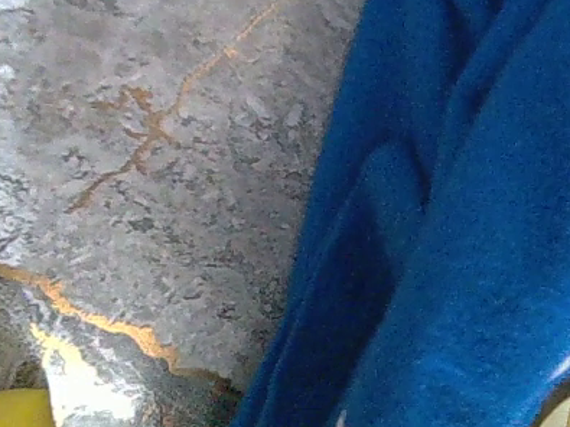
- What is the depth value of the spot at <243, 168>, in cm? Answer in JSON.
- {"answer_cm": 8.9}
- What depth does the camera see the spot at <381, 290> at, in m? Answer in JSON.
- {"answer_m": 0.085}
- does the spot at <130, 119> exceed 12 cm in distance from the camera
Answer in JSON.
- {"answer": false}
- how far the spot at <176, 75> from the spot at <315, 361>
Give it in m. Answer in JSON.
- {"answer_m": 0.048}
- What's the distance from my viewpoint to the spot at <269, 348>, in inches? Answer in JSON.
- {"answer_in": 3.9}
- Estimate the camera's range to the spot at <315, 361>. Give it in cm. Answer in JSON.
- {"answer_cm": 9.0}
